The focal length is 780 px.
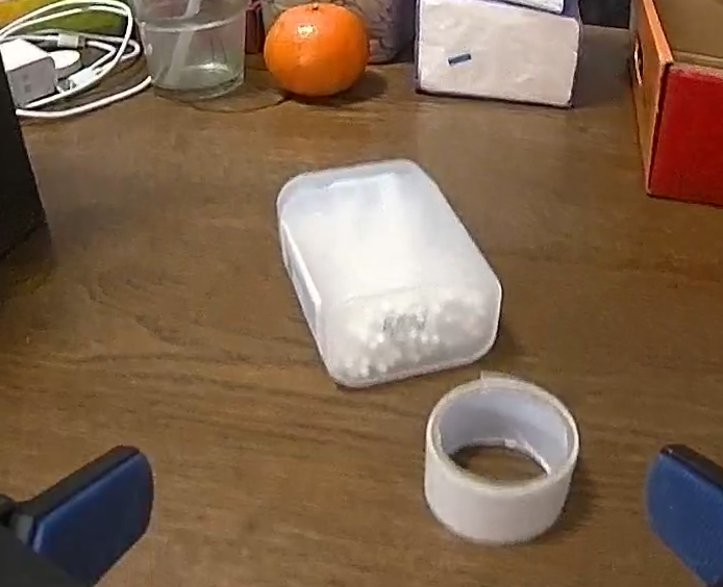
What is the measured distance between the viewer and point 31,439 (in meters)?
0.252

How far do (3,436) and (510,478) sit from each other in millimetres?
174

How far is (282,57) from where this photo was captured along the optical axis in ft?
1.481

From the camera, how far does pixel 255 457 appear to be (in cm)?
24.8

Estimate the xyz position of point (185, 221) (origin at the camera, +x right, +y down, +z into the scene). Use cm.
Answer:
(-8.3, -3.4, 36.2)

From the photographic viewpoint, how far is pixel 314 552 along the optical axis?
218 mm

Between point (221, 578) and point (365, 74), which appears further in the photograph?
point (365, 74)

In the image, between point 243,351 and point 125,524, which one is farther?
point 243,351

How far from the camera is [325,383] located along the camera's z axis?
27.4 cm

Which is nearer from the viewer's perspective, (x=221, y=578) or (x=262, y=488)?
(x=221, y=578)

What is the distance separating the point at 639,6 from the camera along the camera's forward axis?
0.439 metres

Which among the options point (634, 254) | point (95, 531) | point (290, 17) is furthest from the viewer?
point (290, 17)

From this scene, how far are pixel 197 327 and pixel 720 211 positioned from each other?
0.850 feet

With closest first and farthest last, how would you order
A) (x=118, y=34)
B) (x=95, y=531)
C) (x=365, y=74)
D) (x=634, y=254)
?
(x=95, y=531), (x=634, y=254), (x=365, y=74), (x=118, y=34)

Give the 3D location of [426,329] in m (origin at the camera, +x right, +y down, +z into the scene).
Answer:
(0.022, 0.012, 0.266)

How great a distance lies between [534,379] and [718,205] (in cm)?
16.7

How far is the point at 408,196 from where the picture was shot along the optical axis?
0.972 ft

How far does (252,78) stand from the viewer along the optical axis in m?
0.503

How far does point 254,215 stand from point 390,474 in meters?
0.167

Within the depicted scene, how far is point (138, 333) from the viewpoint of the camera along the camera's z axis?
0.298 meters

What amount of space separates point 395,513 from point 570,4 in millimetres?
330

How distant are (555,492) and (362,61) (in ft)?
1.077

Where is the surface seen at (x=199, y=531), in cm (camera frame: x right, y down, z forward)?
(-4.9, 7.2, 22.4)
